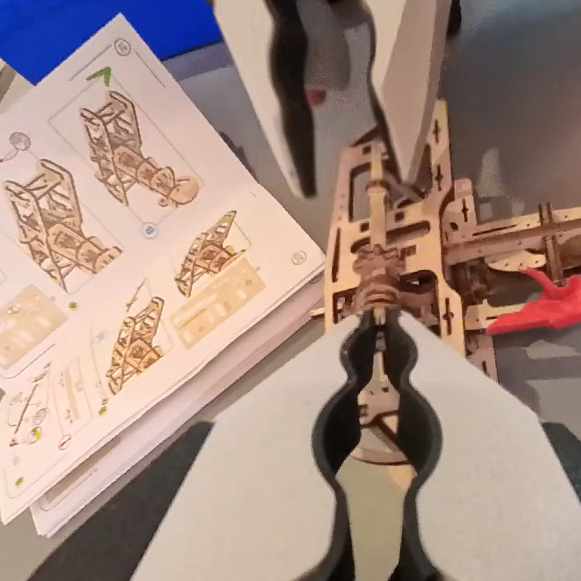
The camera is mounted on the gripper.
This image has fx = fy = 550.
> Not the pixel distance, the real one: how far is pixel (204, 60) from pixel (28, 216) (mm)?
163 millimeters
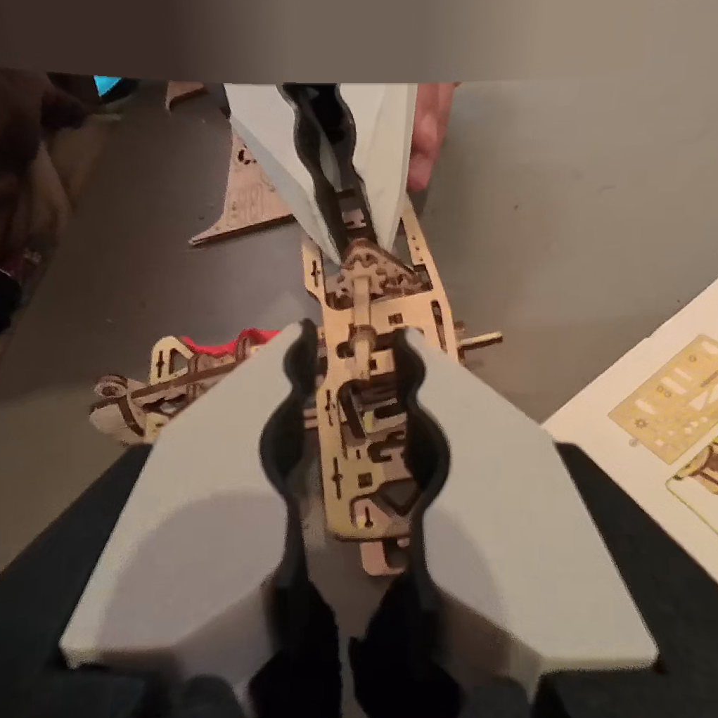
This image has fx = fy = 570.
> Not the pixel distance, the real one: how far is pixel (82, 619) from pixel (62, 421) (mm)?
204 millimeters
